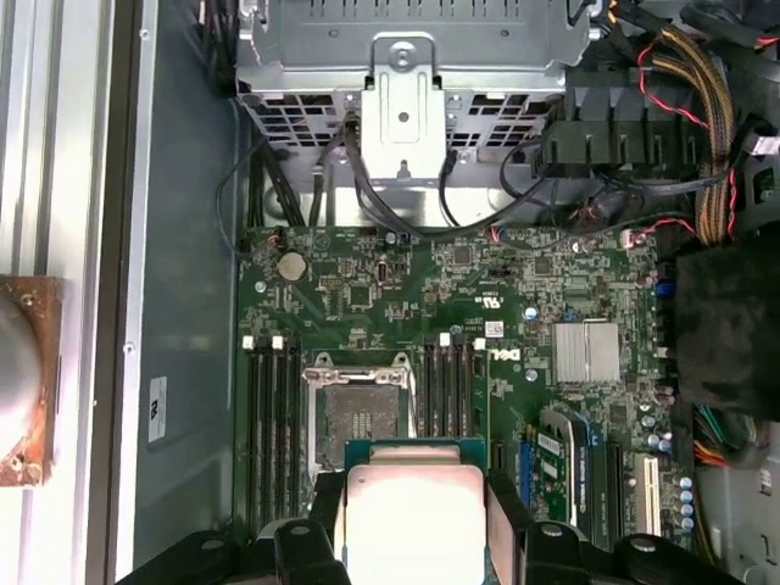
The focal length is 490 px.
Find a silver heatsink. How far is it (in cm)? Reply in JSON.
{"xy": [585, 354], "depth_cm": 33.5}
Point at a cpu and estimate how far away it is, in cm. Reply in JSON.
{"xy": [414, 513], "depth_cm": 14.6}
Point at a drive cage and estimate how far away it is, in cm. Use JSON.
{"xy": [402, 73], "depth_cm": 27.8}
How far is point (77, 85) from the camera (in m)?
0.385
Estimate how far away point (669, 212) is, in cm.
32.3
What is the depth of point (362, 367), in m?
0.343
